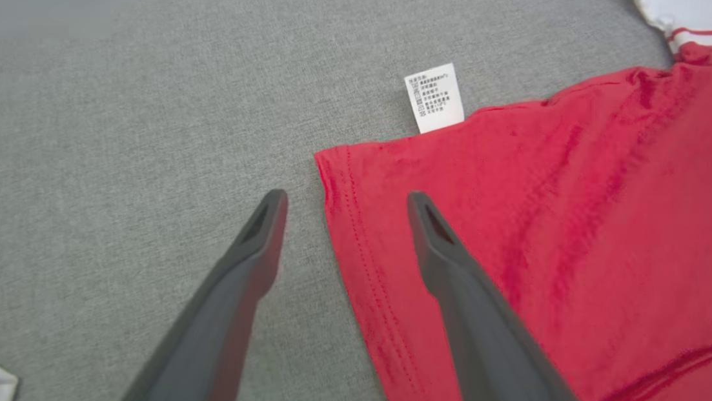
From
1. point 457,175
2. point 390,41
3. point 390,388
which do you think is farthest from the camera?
point 390,41

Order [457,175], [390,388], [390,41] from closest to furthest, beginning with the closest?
[390,388] → [457,175] → [390,41]

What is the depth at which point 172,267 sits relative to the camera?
157 millimetres

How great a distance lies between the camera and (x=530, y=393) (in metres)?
0.053

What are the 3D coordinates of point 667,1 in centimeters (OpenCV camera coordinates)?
(23.0, -14.6, 20.9)

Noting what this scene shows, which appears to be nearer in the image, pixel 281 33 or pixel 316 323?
pixel 316 323

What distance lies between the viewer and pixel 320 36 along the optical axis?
195 mm

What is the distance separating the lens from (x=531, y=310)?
0.151 m

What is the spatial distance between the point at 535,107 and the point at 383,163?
0.097 m

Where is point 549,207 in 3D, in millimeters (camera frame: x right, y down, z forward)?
(101, 4, 164)

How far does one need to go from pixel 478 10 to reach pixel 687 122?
0.147m

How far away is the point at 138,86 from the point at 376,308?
0.622ft

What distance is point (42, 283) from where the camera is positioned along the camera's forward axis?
0.506 feet

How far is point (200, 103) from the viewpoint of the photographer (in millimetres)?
181

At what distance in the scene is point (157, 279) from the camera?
0.156 meters

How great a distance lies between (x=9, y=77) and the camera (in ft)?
0.627

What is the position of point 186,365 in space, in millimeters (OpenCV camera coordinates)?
(-30, 30, 57)

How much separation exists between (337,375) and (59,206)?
17.0cm

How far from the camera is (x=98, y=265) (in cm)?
15.7

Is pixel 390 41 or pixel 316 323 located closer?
pixel 316 323

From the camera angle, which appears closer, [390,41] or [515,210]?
[515,210]

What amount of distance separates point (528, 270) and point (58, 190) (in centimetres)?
25.1

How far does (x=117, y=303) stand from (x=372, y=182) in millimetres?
138
